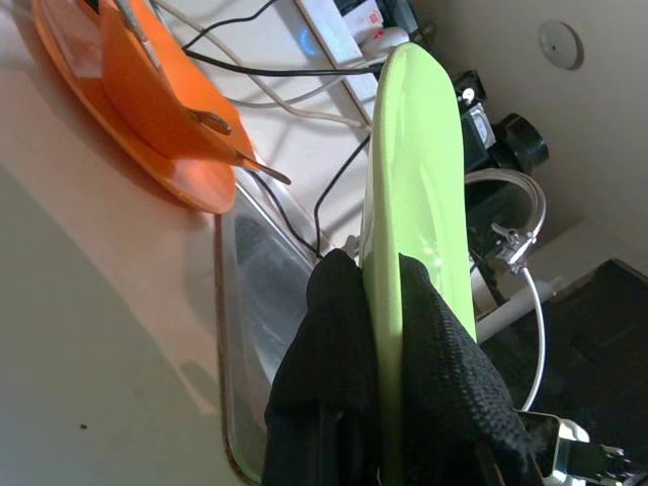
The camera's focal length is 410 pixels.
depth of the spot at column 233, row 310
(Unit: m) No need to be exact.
around 0.30m
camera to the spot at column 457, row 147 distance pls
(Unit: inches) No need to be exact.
around 9in
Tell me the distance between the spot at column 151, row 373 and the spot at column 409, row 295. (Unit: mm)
around 153mm
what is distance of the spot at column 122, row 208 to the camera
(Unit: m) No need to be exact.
around 0.24m
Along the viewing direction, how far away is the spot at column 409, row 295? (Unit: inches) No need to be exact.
around 3in
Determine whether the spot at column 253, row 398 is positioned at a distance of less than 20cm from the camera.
no
